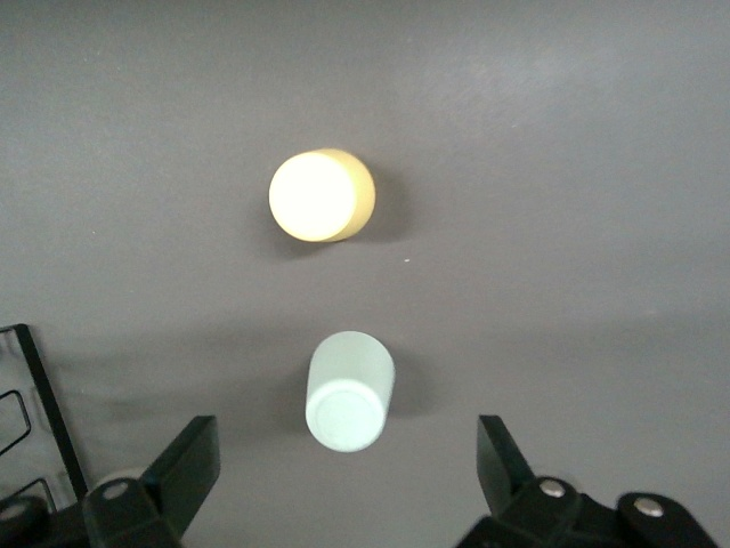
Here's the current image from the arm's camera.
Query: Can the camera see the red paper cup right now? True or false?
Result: False
Query: How much farther into the scene does point (639, 166) lie than the grey-green cup at (349, 392) (inches)?
Result: 2.2 inches
Query: please estimate depth for point (616, 244)
Measure in inches.
Result: 14.7 inches
Query: Is a yellow cup visible? True or false?
Result: True
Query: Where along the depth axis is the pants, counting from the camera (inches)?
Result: I can't see the pants here.
